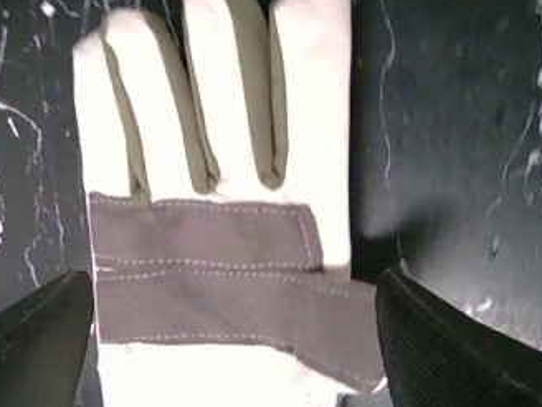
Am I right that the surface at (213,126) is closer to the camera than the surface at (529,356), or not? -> no
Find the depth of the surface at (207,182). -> about 0.289 meters
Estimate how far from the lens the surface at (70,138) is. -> about 0.322 meters
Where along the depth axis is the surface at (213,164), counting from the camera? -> about 0.285 meters
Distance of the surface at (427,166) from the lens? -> about 0.265 meters
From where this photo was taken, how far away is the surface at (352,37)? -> about 0.263 meters
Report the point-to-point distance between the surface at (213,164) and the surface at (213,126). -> about 0.018 meters
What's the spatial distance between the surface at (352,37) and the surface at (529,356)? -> about 0.190 meters
